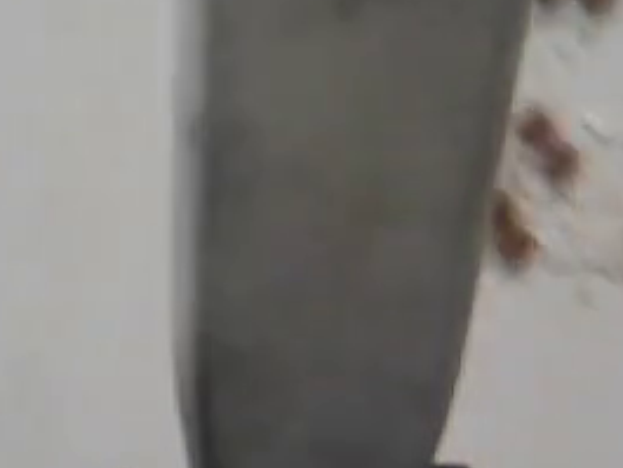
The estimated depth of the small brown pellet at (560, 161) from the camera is 250 millimeters.
